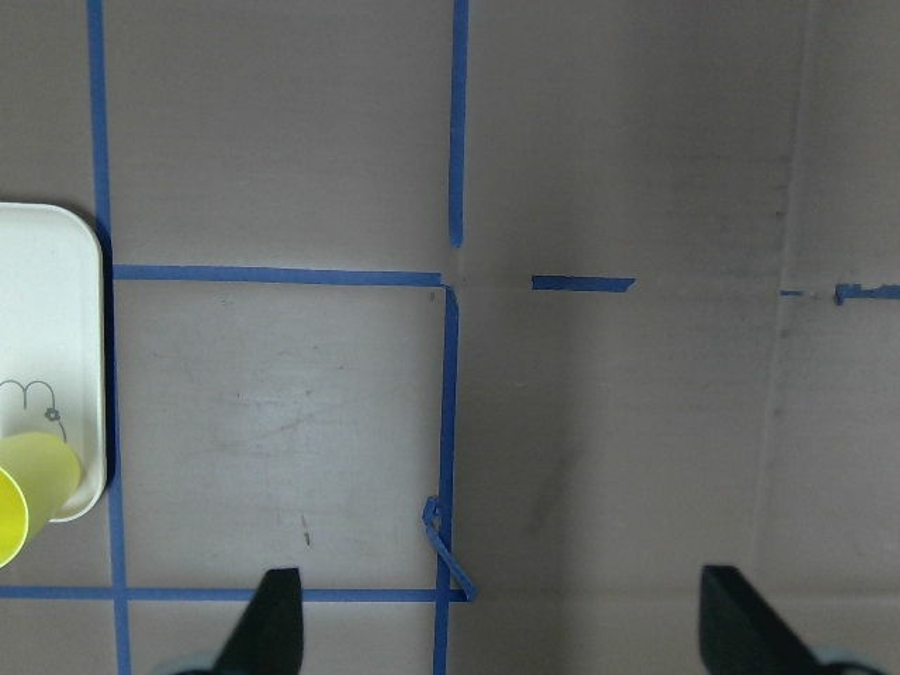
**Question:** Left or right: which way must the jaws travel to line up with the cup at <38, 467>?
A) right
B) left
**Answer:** B)

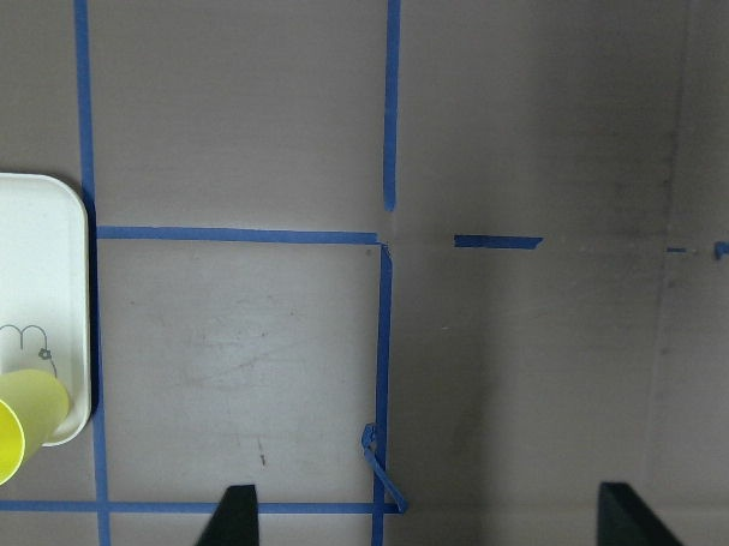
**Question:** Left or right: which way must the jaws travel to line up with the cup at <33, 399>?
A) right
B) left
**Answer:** B)

